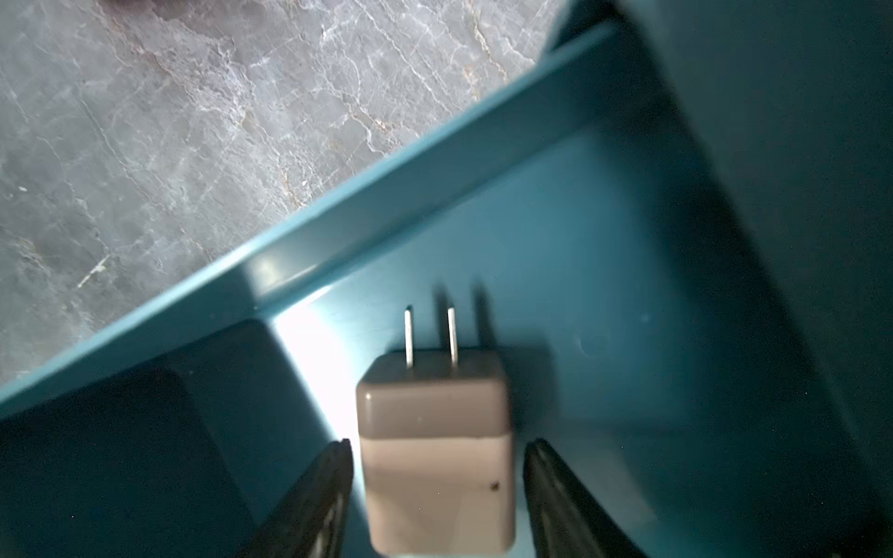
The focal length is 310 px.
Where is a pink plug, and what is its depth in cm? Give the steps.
Location: (435, 488)
Opposite edges: (360, 436), (512, 429)
Apparent size = √((512 − 360)² + (436 − 429)²) = 152 px
True size ≈ 3.8 cm
Distance = focal length × true size ÷ apparent size = 310 × 3.8 ÷ 152 = 7.8 cm
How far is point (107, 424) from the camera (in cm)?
8.5
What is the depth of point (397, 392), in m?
0.077
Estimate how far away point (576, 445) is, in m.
0.102
